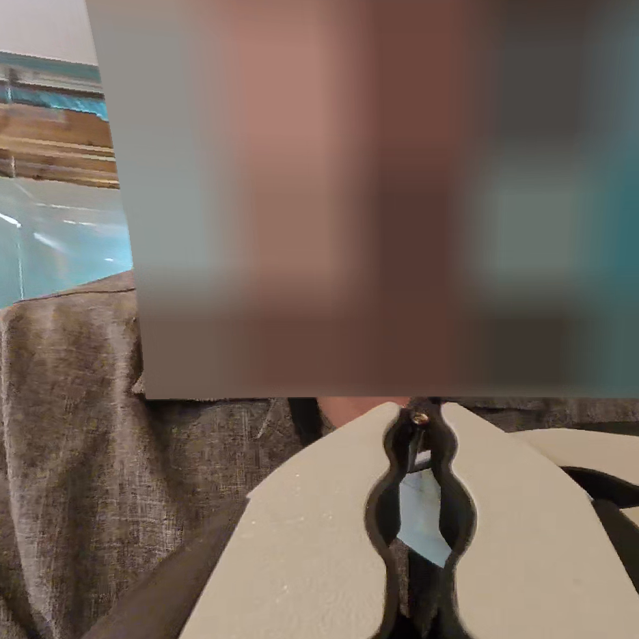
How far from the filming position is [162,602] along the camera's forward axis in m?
0.074

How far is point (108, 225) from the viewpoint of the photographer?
4.369m

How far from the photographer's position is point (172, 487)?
26.9cm

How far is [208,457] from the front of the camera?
0.932 ft

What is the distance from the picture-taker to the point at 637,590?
0.064 meters

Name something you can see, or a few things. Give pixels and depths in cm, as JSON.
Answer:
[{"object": "white slip", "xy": [422, 507], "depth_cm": 12.7}]

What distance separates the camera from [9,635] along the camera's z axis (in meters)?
0.250
